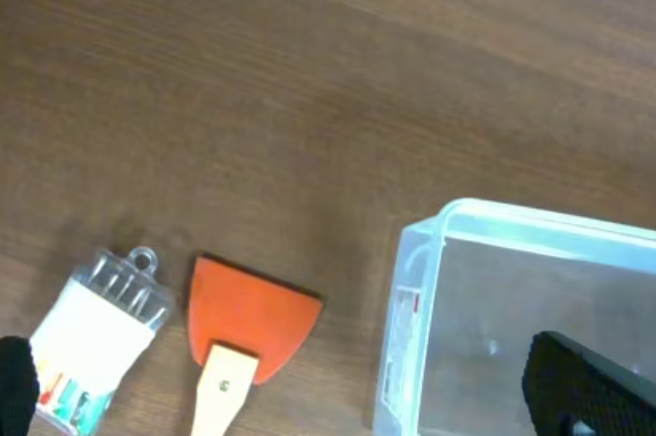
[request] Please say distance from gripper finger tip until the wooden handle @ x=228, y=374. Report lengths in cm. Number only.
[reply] 28.0
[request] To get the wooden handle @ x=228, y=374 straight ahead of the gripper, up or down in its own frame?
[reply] down
